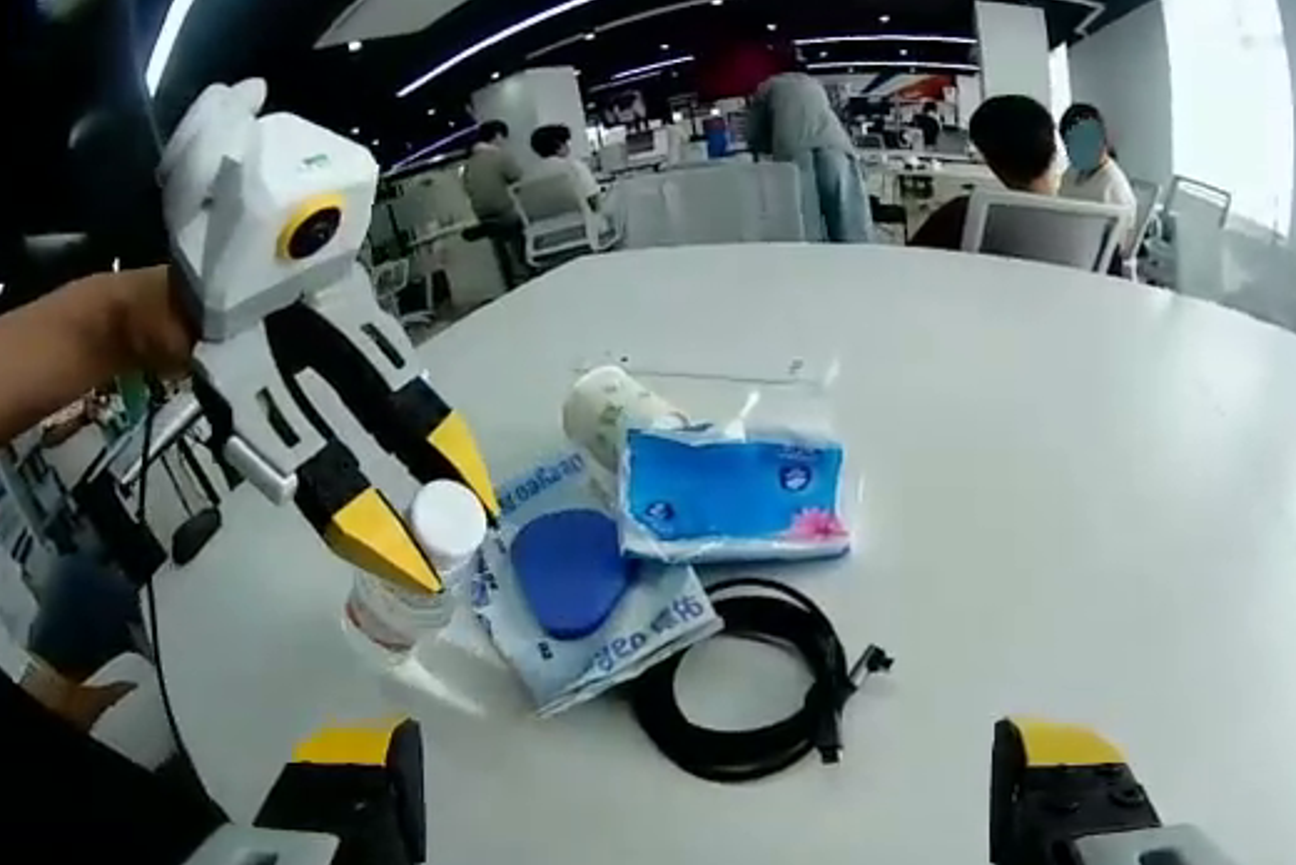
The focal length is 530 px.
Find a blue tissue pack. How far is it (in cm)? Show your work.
Position in the image: (704, 494)
Endpoints: (621, 493), (841, 493)
Span in pixels = 841 - 621 = 220 px
Physical span ≈ 14.1 cm
Distance = focal length · physical span / span in pixels = 530 · 14.1 / 220 = 34.0 cm
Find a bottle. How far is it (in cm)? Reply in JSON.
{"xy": [459, 539], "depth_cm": 19.2}
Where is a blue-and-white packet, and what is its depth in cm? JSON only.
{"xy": [664, 614], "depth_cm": 28.8}
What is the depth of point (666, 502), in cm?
32.3
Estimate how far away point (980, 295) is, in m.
0.691
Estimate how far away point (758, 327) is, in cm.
66.0
